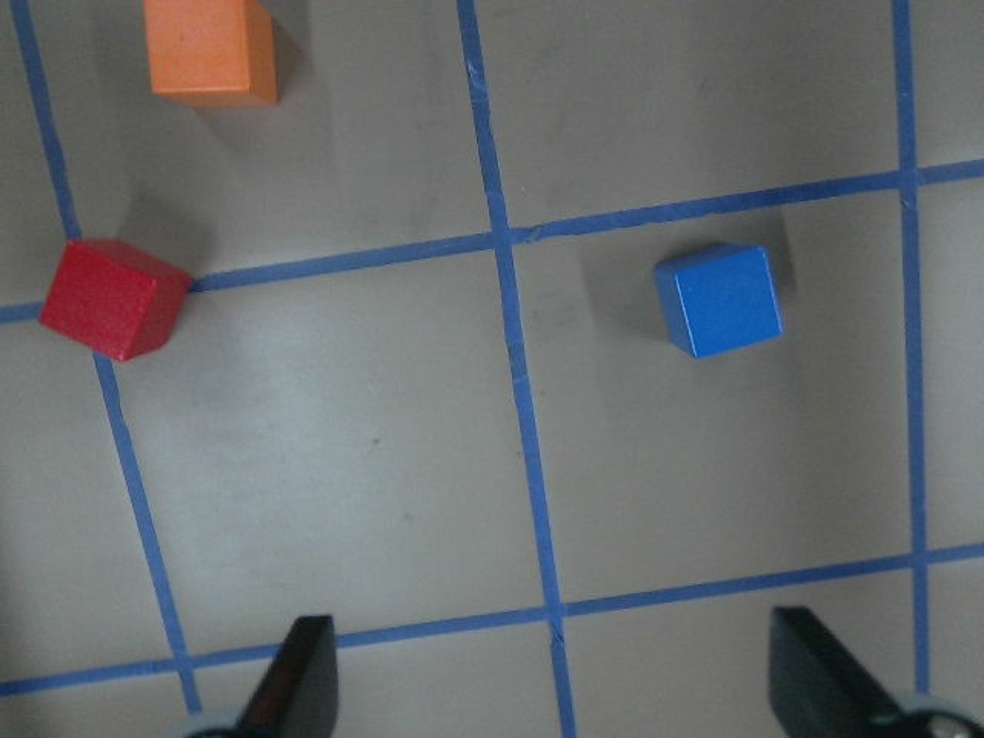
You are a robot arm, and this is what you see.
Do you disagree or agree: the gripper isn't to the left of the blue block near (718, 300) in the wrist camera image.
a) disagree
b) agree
a)
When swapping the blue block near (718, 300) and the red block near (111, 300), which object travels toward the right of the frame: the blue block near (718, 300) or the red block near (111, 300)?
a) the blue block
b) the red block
b)
